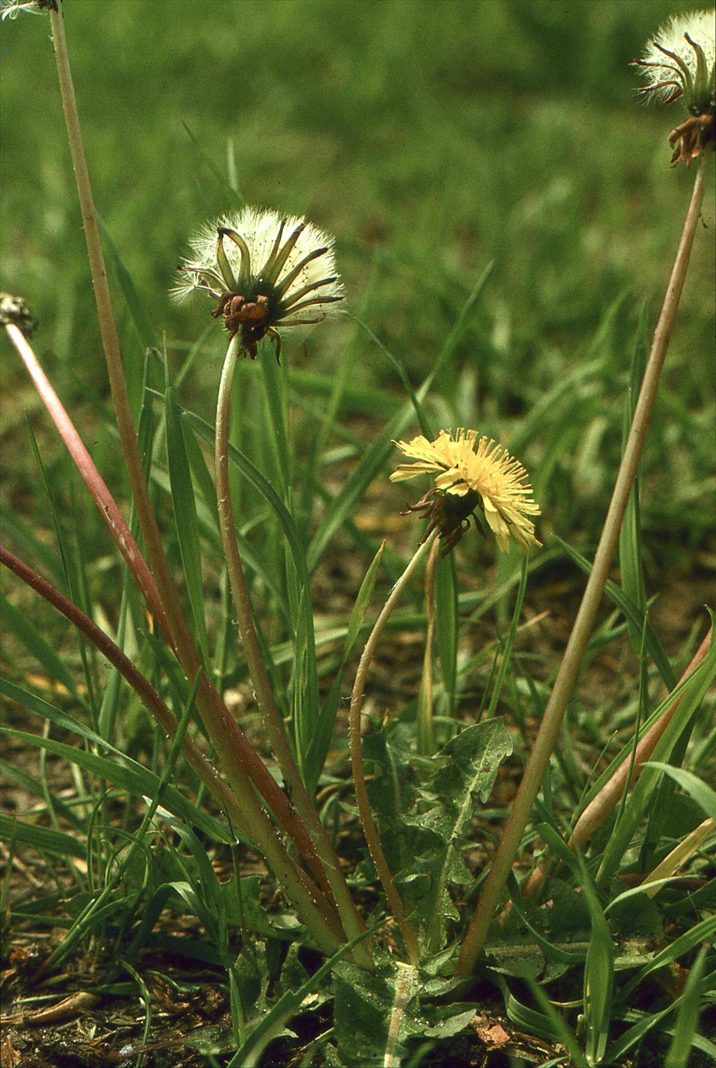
As the crow flies, the pale green stem seen at column 590, row 602 to the dandelion seed seen at column 262, row 273 is 10 cm.
The distance separating the hollow stem seen at column 262, row 680 and the spot at column 227, row 904 is roughly 6 cm.
The image puts the spot at column 227, row 904 at a depth of 40 cm.
In this image, the depth of the hollow stem seen at column 262, row 680 is roughly 38 cm.
